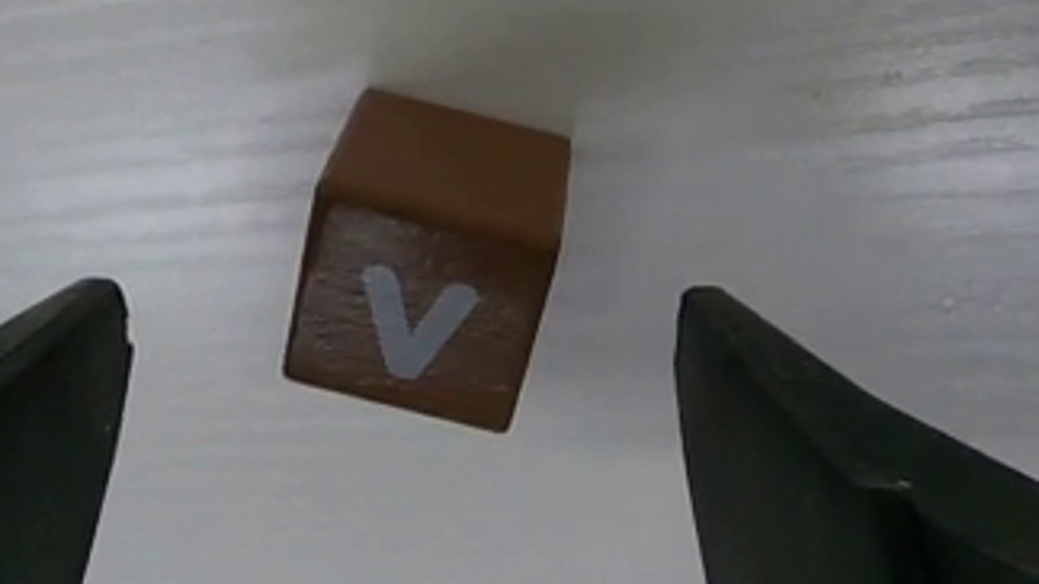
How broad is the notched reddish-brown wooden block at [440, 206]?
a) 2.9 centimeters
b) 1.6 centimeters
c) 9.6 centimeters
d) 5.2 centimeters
a)

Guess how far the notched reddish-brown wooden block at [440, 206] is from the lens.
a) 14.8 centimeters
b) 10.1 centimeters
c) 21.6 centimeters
a)

